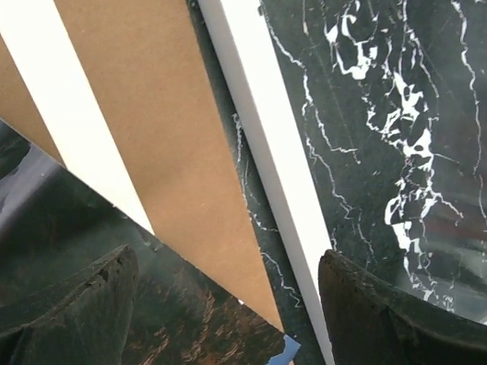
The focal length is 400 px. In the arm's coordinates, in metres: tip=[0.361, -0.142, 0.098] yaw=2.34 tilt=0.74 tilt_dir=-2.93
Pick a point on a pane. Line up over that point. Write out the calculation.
Pane: at (436, 68)
Spot straight below the gripper: (165, 204)
Offset right in the image ≈ 0.197 m
Offset up in the image ≈ 0.077 m
Image right, in the arm's axes = (cos(yaw), sin(yaw)) = (cos(2.34), sin(2.34)) = (-0.696, 0.718)
Image up, in the arm's axes = (-sin(yaw), cos(yaw)) = (-0.718, -0.696)
Move = offset right × image right + offset up × image up = 0.197 × (-0.696, 0.718) + 0.077 × (-0.718, -0.696) = (-0.192, 0.088) m
Goal = tip + move = (0.361, -0.142) + (-0.192, 0.088) = (0.169, -0.054) m
Distance to move = √((-0.192)² + 0.088²) = 0.211 m
Lined up already (within 0.02 m)? 0.211 ≥ 0.02, so no
